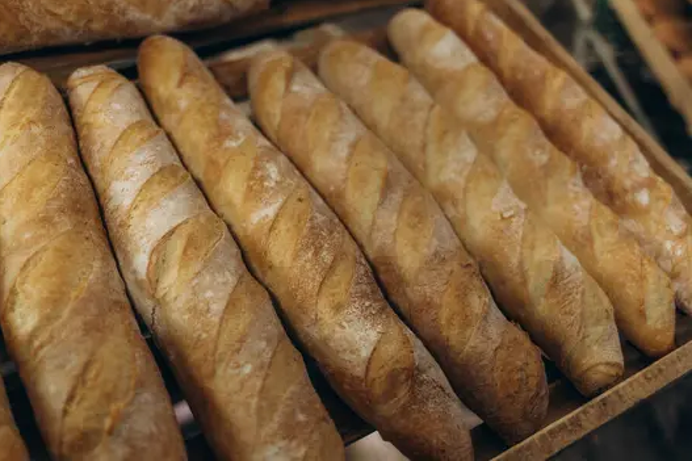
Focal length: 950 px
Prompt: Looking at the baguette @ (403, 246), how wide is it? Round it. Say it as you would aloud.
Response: seven centimetres

